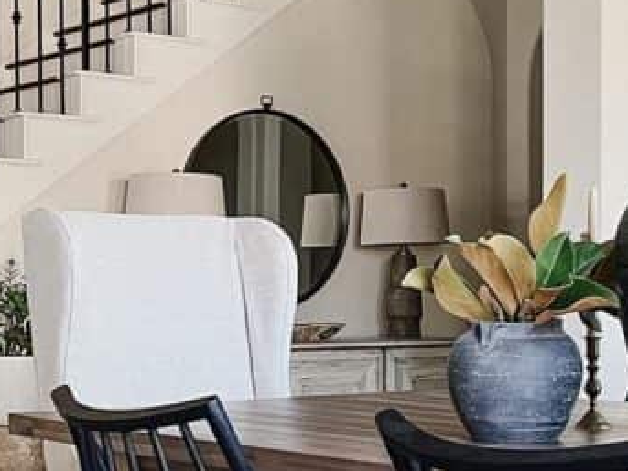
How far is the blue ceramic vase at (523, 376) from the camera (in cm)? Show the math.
Edge pixels: (447, 382), (582, 382)
Physical span: about 18.9 cm
Apparent span = 582 - 447 = 135 px
Focal length: about 1550 px
Depth = focal length * physical span / apparent span = 1550 * 18.9 / 135 = 217.0 cm
